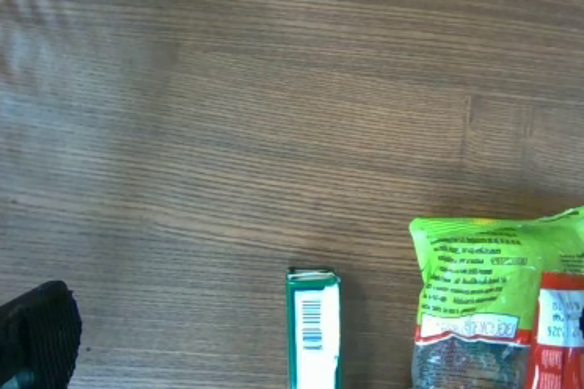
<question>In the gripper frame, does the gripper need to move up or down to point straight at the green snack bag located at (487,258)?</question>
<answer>In the gripper frame, the vertical direction toward the green snack bag located at (487,258) is down.</answer>
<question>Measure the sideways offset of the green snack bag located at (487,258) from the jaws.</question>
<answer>Roughly 0.073m right for the green snack bag located at (487,258).</answer>
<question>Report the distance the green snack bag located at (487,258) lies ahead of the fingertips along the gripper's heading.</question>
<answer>About 0.118m.</answer>
